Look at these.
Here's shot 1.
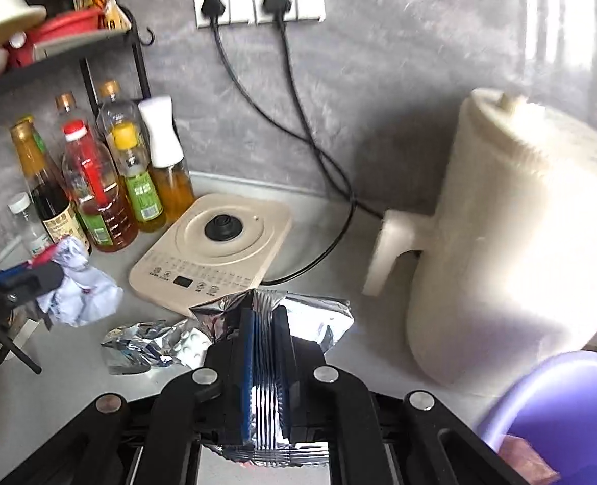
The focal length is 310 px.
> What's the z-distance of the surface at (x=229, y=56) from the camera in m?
0.364 metres
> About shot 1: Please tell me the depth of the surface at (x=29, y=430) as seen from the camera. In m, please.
0.210 metres
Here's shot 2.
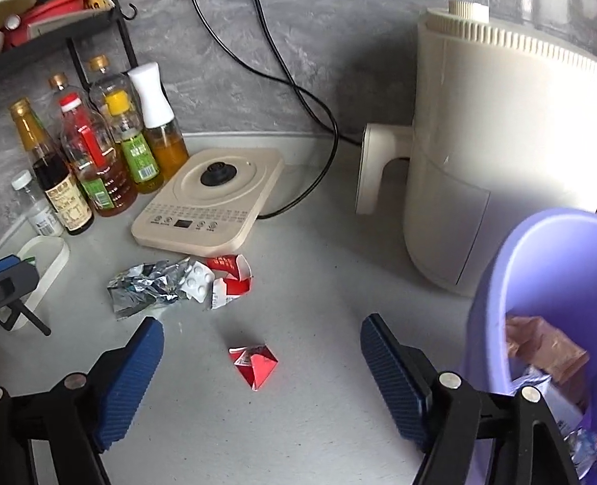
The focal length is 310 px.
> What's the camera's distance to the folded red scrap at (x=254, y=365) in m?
0.244 metres
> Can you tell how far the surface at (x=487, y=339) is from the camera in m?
0.102 metres
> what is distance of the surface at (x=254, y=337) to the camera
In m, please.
0.293 metres
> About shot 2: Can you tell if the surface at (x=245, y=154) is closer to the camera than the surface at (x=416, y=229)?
no
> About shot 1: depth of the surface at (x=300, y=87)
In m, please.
0.369 metres
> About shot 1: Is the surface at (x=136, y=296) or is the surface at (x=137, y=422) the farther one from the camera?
the surface at (x=136, y=296)
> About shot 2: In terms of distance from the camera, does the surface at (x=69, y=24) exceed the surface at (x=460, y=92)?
yes
